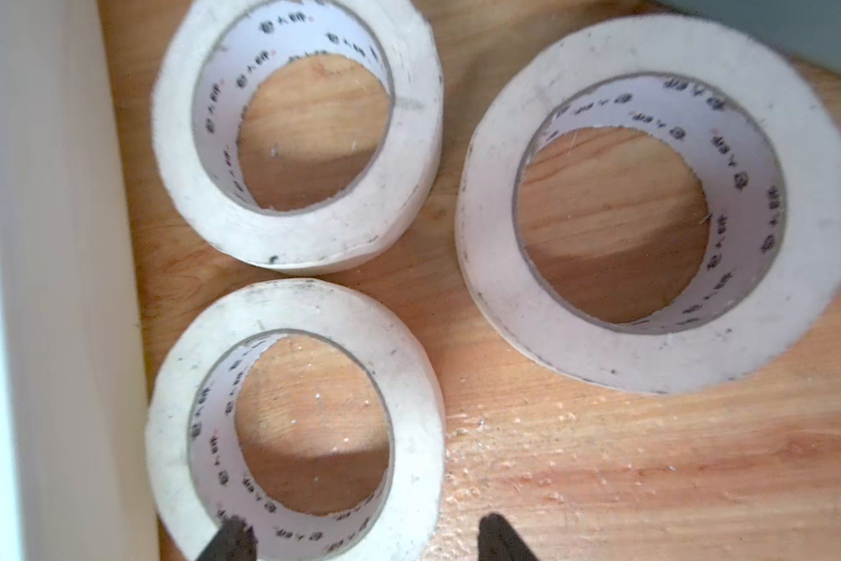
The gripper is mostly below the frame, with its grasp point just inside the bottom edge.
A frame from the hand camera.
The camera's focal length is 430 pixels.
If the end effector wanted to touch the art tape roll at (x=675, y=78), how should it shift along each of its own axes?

0.102 m right, 0.085 m up, 0.095 m forward

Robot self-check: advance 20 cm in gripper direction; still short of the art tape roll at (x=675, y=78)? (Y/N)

N

